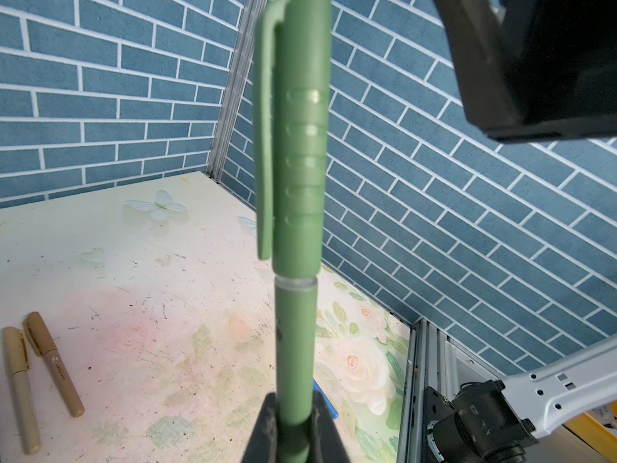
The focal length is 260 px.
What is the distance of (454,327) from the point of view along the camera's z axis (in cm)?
68.4

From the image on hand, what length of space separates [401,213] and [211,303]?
0.474 metres

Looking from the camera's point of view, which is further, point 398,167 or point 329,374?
point 398,167

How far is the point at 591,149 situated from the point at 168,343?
75.8 centimetres

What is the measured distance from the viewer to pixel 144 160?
586mm

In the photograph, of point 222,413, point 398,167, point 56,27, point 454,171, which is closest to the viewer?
point 222,413

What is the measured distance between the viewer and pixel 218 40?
60.1 centimetres

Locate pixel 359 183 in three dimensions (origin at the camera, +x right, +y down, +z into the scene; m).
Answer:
(0.126, -0.107, 0.667)

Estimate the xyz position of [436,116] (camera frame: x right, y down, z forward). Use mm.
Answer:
(259, -215, 566)

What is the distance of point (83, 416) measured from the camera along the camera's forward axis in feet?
0.824

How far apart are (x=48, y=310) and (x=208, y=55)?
1.821 feet

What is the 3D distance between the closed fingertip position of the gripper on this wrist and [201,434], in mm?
288

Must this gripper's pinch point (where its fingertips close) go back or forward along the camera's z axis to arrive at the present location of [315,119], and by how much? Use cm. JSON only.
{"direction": "back", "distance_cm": 3.2}

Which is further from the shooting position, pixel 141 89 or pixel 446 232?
pixel 446 232

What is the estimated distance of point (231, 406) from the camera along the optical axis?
327 millimetres

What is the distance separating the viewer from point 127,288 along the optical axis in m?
0.384

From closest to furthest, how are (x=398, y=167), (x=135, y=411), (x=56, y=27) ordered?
(x=135, y=411) < (x=56, y=27) < (x=398, y=167)

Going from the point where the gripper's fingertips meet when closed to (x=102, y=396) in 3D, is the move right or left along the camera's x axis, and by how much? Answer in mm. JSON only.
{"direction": "left", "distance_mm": 232}

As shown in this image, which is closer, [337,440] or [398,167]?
[337,440]

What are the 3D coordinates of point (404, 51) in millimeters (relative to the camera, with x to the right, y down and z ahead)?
(187, -330, 556)

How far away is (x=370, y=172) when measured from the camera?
25.60 inches

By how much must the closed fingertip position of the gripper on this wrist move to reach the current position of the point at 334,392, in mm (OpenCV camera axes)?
(49, 192, 325)

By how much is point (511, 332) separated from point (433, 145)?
0.453 meters

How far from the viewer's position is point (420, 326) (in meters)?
0.681

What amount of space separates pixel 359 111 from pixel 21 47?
564mm

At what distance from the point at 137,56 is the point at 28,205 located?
30.2 cm

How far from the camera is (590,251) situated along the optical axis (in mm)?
536
